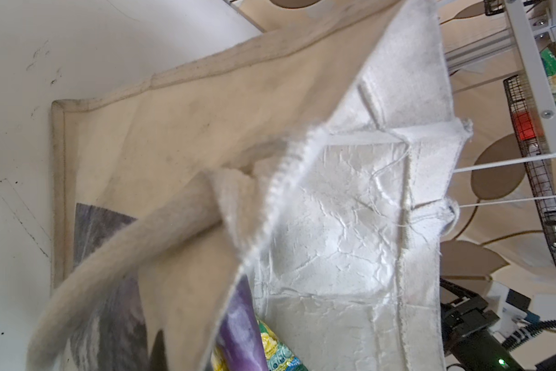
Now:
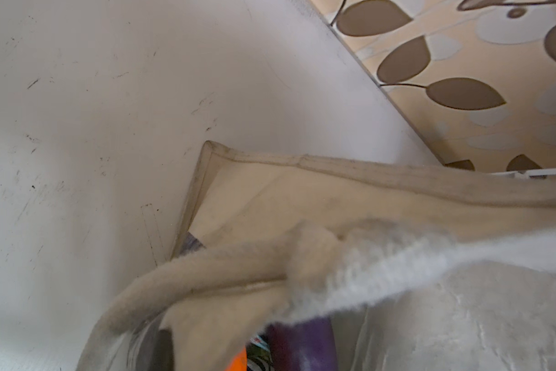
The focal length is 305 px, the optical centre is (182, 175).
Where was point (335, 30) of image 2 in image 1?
out of view
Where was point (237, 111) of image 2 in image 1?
[82, 56]
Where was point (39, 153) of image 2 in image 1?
out of view
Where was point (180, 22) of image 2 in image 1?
out of view
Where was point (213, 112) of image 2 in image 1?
[54, 63]
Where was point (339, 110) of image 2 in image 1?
[194, 33]
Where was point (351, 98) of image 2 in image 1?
[203, 18]
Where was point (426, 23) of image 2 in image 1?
out of view
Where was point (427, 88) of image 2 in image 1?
out of view
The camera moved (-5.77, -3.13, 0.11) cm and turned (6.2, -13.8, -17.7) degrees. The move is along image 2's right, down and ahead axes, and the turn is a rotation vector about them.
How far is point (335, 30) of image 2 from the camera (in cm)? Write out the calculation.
Match in image 1: out of view, so can't triangulate
Estimated depth ≈ 52.7 cm
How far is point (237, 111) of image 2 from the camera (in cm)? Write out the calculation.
Match in image 1: (82, 56)
Lens distortion: small, but non-square pixels can throw off triangulation
Estimated depth ≈ 37.6 cm
